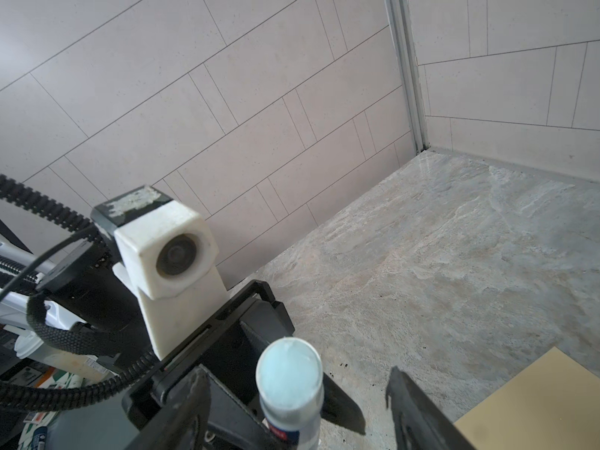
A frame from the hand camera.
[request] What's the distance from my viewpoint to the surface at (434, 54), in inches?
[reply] 24.1 inches from the camera.
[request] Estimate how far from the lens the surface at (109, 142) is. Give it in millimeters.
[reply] I'd estimate 542 millimeters.
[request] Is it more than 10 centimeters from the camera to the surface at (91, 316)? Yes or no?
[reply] Yes
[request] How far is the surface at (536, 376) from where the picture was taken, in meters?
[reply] Around 0.285 meters.
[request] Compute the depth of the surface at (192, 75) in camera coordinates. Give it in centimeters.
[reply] Estimated at 55.4 centimeters.
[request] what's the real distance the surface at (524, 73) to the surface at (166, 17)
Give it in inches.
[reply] Around 26.4 inches.
